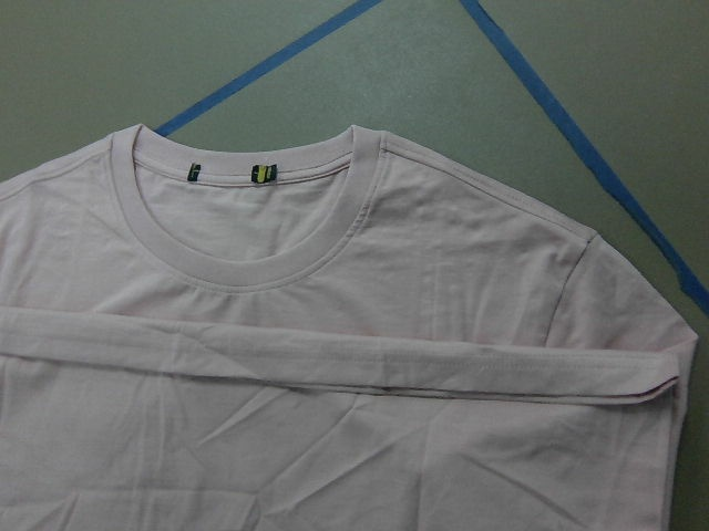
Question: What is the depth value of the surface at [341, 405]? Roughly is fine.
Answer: 29 centimetres.

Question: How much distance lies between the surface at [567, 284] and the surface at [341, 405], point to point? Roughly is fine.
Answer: 14 centimetres.

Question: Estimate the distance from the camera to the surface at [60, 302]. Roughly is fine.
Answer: 34 centimetres.

